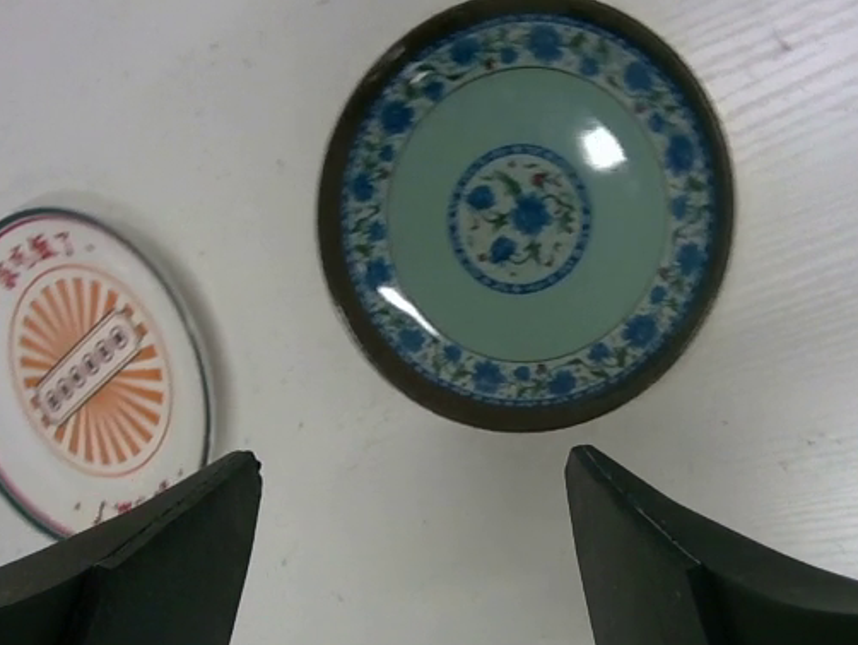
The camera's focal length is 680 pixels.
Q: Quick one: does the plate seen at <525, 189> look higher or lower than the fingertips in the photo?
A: Higher.
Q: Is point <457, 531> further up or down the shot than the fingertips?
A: Down.
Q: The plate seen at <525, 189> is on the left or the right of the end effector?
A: Right.
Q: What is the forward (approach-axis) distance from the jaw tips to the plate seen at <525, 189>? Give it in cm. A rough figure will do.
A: 13 centimetres.
